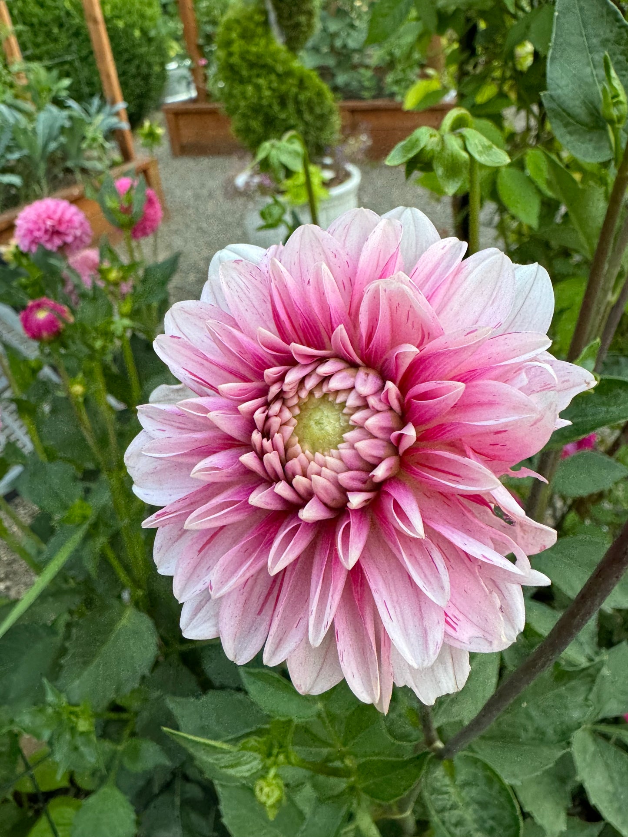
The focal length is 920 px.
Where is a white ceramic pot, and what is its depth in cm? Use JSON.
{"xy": [325, 210], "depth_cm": 326.9}
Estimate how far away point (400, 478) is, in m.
0.699
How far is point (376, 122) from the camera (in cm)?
424.4
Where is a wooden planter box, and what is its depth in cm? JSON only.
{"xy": [355, 119], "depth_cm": 435.3}
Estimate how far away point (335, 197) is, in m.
3.312
